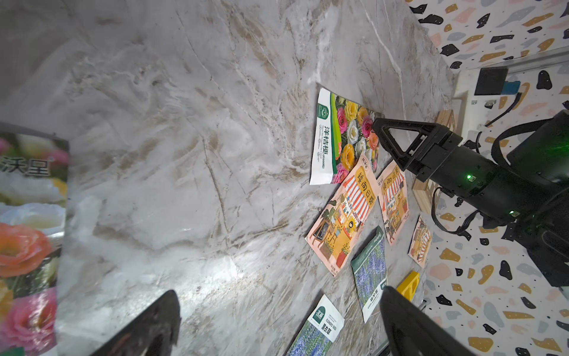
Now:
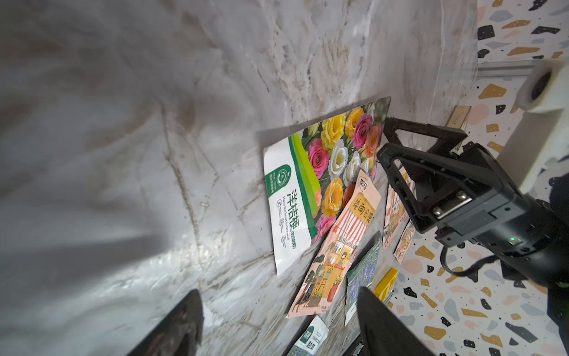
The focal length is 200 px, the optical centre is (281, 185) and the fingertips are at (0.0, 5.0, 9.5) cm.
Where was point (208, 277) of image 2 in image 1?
[231, 238]
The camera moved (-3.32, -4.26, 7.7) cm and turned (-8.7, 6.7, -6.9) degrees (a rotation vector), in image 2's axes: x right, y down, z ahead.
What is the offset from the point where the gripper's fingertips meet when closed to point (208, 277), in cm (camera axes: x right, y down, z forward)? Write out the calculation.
Same point in image 1: (231, 238)
Lens distortion: small
Corrected for the turn = (231, 238) rotated by (8.7, -6.7, 6.9) degrees = (203, 200)
Parallax in y = 200 - 277 = -77 px
Pixels from centre = 200 - 185 = 15 px
Depth = (focal length * move down - pixels from centre * move ahead) / parallax = (200 * (-4.26) - 15 * 7.7) / (-77) = (-852 - 115.5) / (-77) = -967.5 / (-77) = 12.6 cm
Right of the camera ≈ -4.6 cm
Down from the camera ≈ 5.4 cm
Offset = (right, down, depth) - fingertips = (-4.6, 5.4, 12.6) - (0.0, 5.0, 9.5) = (-4.6, 0.4, 3.1) cm
Is that point where the fingertips would close? no
